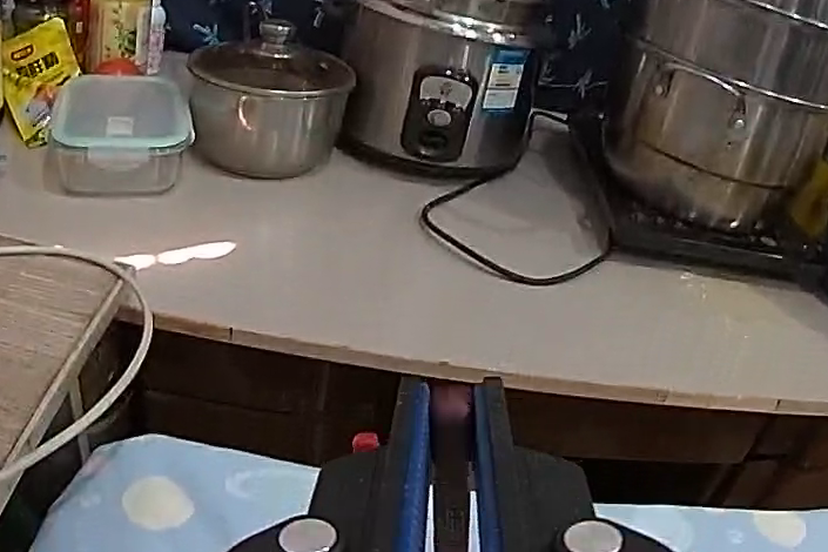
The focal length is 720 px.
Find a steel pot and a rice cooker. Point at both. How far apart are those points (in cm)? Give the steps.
Steel pot: pixel (262, 101), depth ≈ 71.8 cm
Rice cooker: pixel (451, 21), depth ≈ 75.7 cm
Difference in the image plane ≈ 21.4 cm
Depth difference = 75.7 − 71.8 = 3.9 cm
Distance = √(difference in the image plane² + depth difference²) = √(21.4² + 3.9²) = 21.8 cm
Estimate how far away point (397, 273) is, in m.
0.655
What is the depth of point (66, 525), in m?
0.375
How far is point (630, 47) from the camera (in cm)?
78.3
